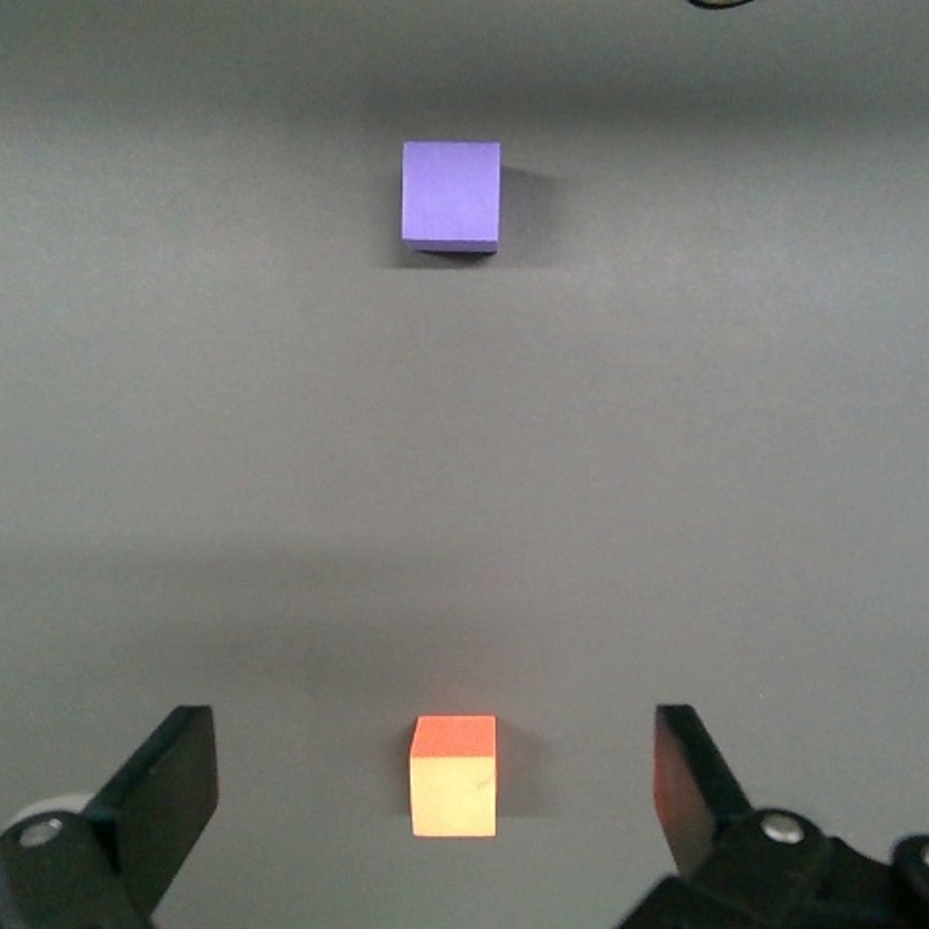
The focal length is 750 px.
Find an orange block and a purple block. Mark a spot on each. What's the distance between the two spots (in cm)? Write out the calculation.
Orange block: at (453, 773), depth ≈ 53.4 cm
Purple block: at (451, 196), depth ≈ 47.2 cm
Difference in the image plane ≈ 39.0 cm
Depth difference = 53.4 - 47.2 = 6.2 cm
Distance = √(difference in the image plane² + depth difference²) = √(39.0² + 6.2²) = 39.5 cm
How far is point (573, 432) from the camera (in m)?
0.546
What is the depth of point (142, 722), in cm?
60.0
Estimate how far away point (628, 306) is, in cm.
53.0
